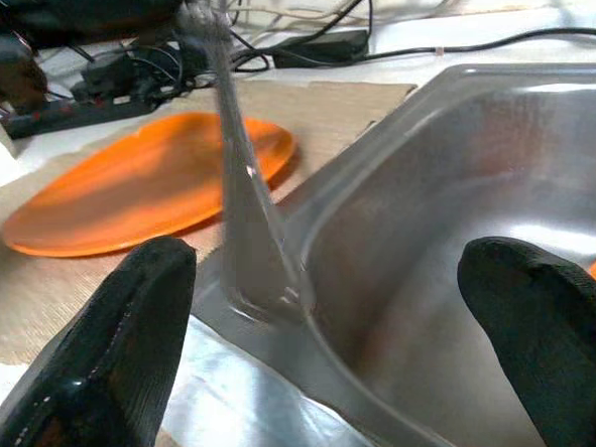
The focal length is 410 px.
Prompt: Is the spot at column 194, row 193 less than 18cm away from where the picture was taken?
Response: No.

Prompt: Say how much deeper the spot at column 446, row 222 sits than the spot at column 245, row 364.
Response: ~24.0cm.

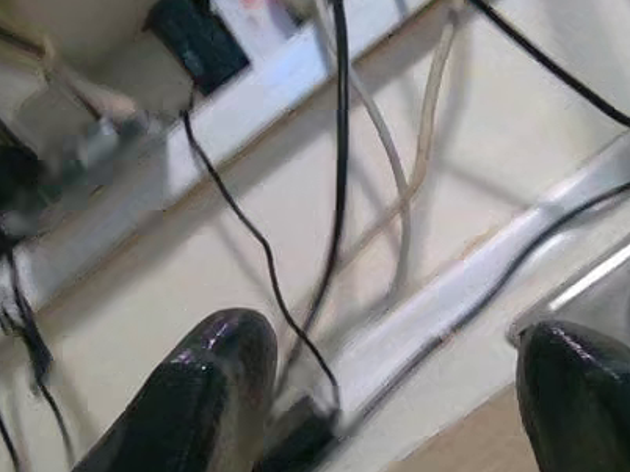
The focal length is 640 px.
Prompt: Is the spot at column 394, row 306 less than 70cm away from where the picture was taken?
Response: Yes.

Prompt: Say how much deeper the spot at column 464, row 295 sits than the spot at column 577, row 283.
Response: ~7.3cm.

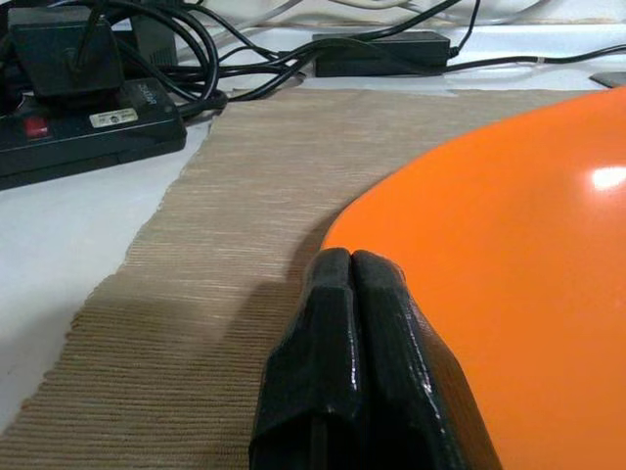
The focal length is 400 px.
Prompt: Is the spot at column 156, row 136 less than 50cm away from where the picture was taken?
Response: Yes.

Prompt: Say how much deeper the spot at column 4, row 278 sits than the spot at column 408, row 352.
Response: ~9.5cm.

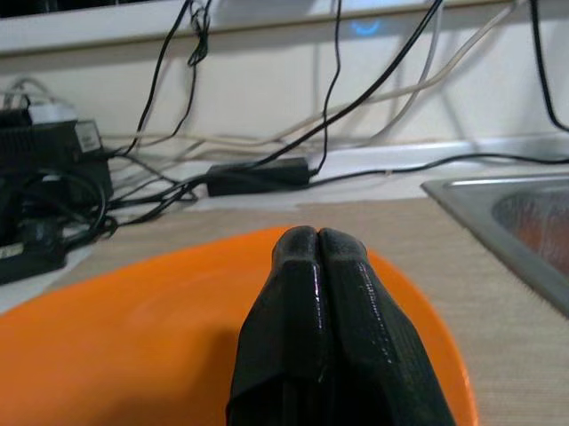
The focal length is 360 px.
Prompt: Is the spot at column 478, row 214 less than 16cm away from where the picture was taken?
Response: No.

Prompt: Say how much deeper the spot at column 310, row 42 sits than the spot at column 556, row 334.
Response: ~28.2cm.

